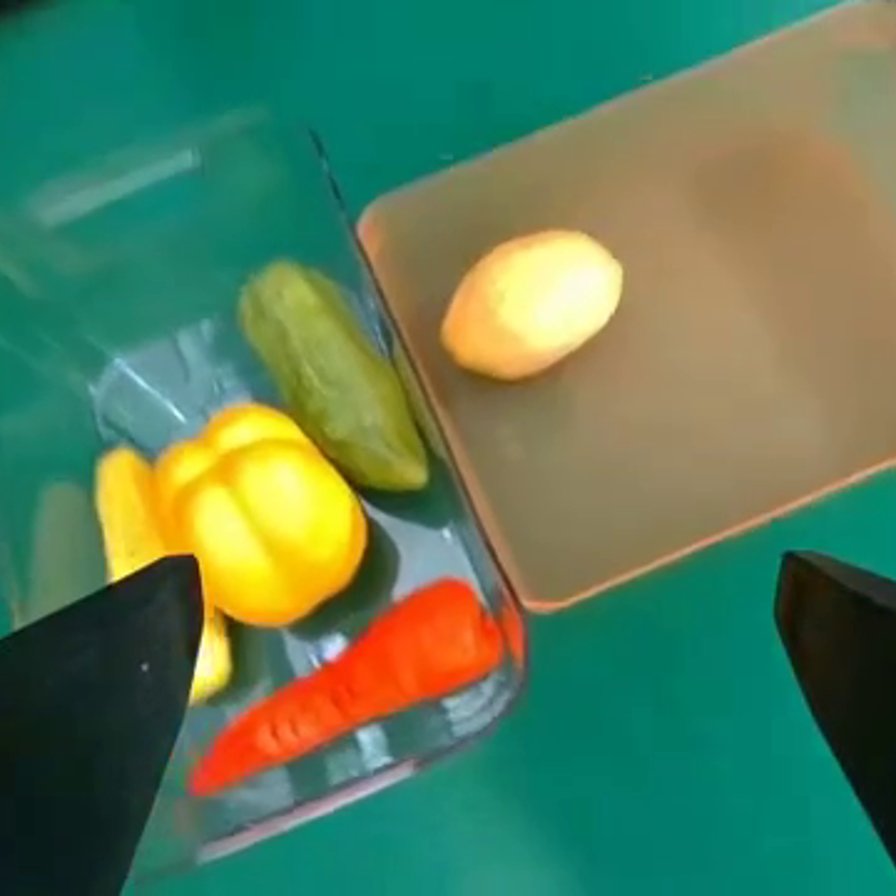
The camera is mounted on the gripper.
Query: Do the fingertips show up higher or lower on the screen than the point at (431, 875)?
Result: In the photo, the fingertips appear higher than the point at (431, 875).
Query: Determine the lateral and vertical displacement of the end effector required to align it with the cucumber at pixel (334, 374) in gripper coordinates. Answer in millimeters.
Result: Go 50 millimeters left and 33 millimeters down.
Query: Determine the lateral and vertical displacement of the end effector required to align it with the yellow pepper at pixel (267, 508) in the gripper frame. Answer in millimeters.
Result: It's 68 millimeters left and 66 millimeters down.
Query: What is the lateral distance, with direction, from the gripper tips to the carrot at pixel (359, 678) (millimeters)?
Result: Something like 37 millimeters left.
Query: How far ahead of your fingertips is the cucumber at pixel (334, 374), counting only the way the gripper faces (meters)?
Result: 0.227 meters forward.
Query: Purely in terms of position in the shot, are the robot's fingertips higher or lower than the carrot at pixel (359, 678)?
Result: The robot's fingertips are higher in the shot.
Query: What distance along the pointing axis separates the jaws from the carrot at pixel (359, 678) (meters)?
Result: 0.166 meters.
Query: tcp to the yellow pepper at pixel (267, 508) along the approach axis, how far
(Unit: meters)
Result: Roughly 0.166 meters.
